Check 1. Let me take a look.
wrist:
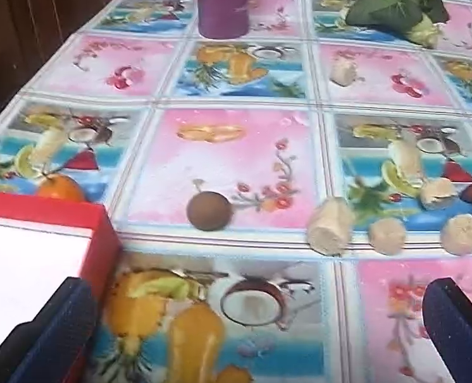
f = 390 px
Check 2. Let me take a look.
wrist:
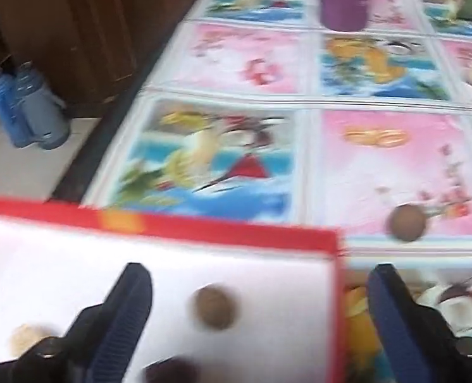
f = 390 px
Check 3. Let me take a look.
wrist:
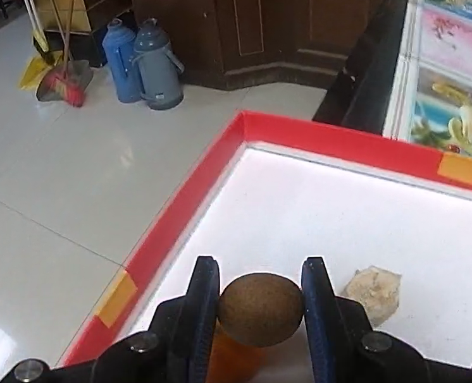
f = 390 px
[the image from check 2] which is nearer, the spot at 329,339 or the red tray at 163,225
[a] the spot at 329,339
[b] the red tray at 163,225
[a]
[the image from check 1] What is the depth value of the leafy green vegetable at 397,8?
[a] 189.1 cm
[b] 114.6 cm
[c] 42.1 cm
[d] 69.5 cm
[c]
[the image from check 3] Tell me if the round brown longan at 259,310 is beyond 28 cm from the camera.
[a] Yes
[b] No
[b]
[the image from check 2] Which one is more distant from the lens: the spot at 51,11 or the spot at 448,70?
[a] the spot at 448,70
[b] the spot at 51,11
[b]
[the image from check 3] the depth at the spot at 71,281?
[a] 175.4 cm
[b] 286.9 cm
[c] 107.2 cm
[c]
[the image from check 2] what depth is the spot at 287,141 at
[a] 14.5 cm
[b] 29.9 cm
[b]
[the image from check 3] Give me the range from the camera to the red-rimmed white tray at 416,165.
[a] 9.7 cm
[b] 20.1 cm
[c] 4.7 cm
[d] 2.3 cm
[b]
